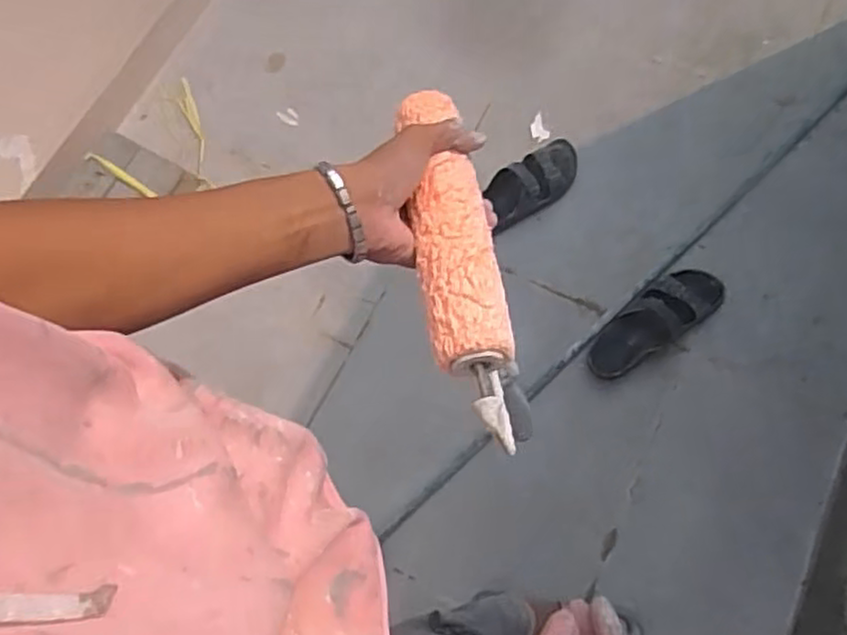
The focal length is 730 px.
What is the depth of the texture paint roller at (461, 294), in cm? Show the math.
Opposite edges: (434, 90), (507, 455)
Actual size ≈ 27.0 cm
Apparent size = √((507 − 434)² + (455 − 90)²) = 372 px
Depth = focal length × actual size ÷ apparent size = 730 × 27.0 ÷ 372 = 53.0 cm
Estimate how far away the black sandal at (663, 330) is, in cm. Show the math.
Opposite edges: (590, 372), (713, 275)
Actual size ≈ 29.9 cm
Apparent size = √((713 − 590)² + (372 − 275)²) = 157 px
Depth = focal length × actual size ÷ apparent size = 730 × 29.9 ÷ 157 = 139.0 cm
